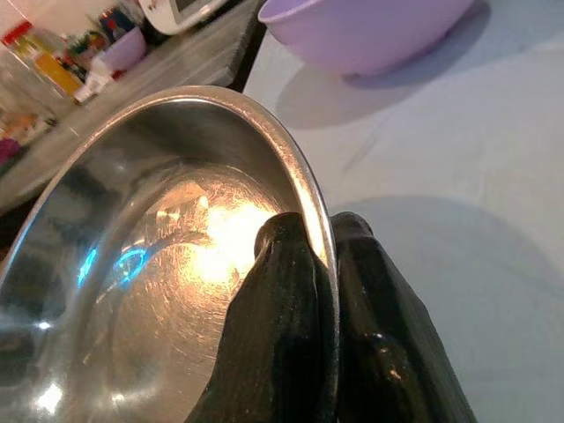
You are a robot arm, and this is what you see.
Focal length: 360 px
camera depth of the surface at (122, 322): 15 cm.
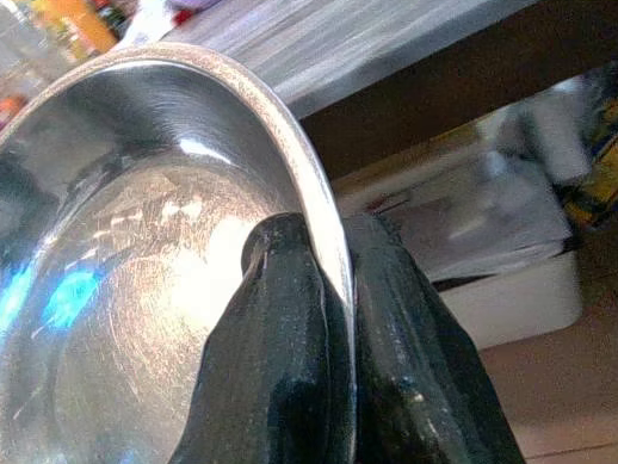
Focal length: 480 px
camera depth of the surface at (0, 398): 16 cm.
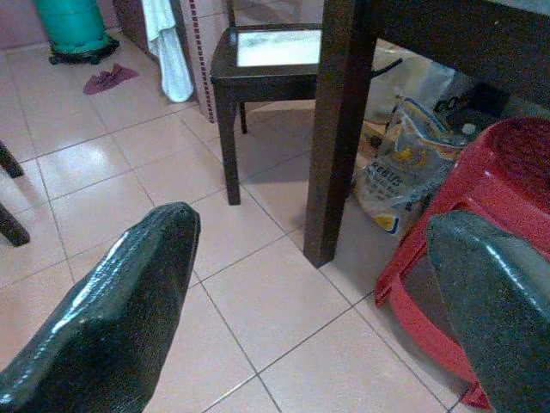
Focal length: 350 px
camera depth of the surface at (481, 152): 53 cm.
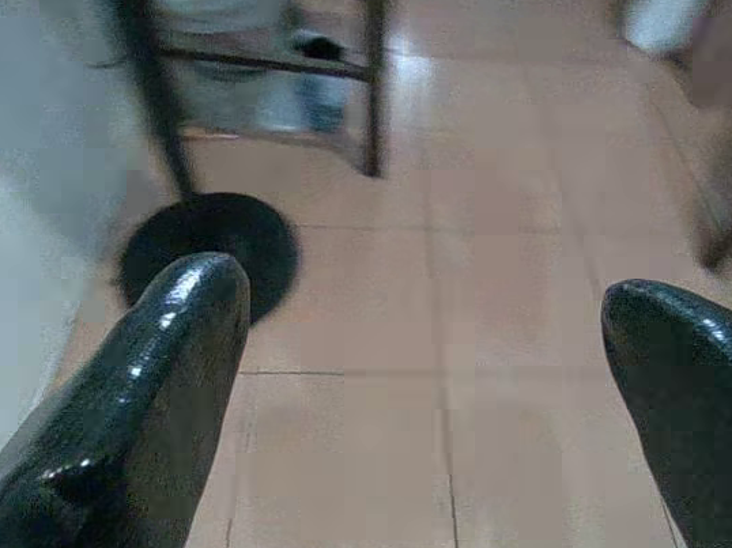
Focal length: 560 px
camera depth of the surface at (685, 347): 8 cm.
